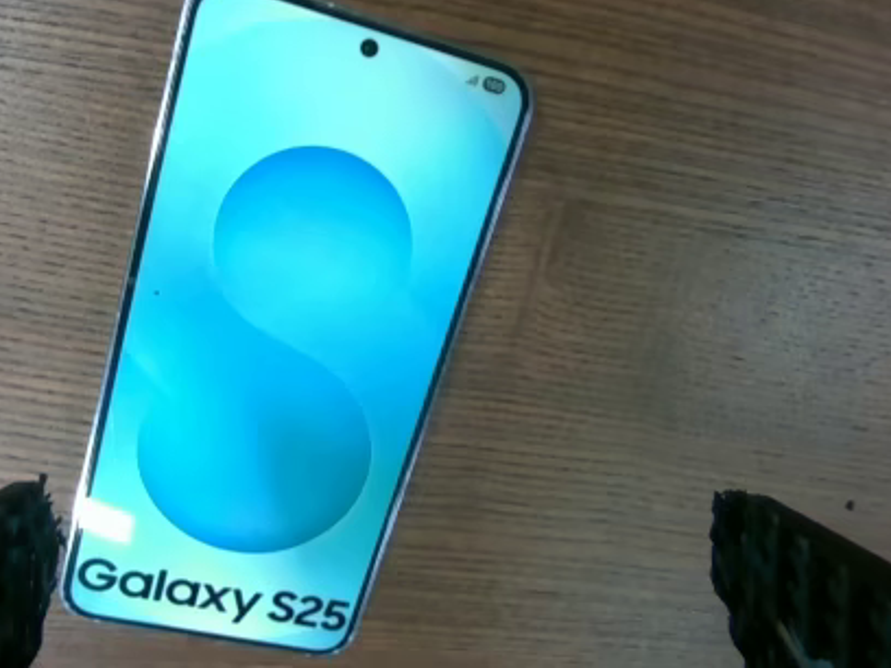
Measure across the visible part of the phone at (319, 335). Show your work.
Actual size ≈ 7.0 cm
Edges: (126, 287), (442, 366)
Apparent size = √((442 - 126)² + (366 - 287)²) = 326 px
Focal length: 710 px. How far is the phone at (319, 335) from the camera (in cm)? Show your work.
Depth = focal length · actual size / apparent size = 710 · 7.0 / 326 = 15.2 cm
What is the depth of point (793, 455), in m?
0.19
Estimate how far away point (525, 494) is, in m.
0.18
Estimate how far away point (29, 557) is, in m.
0.09
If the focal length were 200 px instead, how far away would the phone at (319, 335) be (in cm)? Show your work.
Depth = focal length · actual size / apparent size = 200 · 7.0 / 326 = 4.3 cm
